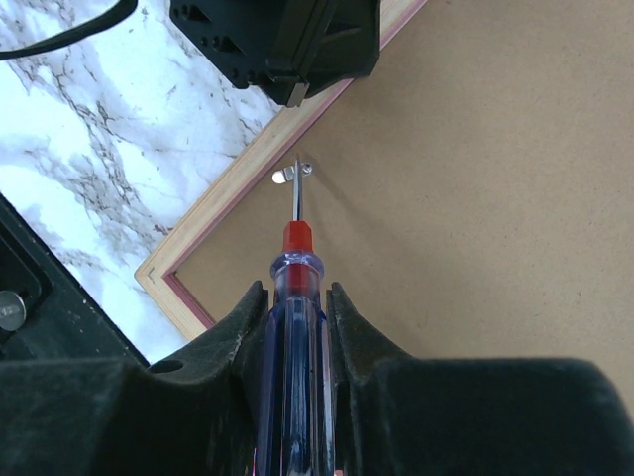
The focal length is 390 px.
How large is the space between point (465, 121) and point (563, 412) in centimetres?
19.2

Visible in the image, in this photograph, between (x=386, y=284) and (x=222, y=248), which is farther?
(x=222, y=248)

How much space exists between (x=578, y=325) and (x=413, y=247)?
0.298 ft

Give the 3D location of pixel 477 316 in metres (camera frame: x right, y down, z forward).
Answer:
(0.084, 0.040, 0.205)

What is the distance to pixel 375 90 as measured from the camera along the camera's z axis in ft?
0.682

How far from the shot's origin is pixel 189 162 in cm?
24.7

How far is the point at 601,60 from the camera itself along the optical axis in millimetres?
184

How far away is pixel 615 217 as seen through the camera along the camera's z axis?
18.7cm

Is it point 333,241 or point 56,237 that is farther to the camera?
point 56,237

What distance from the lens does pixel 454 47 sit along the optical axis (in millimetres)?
198

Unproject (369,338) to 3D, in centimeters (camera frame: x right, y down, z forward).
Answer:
(1.1, 2.2, 8.9)

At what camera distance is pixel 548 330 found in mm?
198

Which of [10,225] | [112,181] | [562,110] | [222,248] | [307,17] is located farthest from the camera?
[10,225]

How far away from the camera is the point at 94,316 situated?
27.4 cm

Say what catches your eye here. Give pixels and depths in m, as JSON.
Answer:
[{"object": "small metal clip", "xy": [288, 173], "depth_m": 0.220}, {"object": "screwdriver", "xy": [296, 297], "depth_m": 0.125}]

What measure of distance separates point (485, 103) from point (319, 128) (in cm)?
8.7

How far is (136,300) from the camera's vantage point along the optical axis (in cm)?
26.5

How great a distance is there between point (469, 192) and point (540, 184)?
1.35 inches
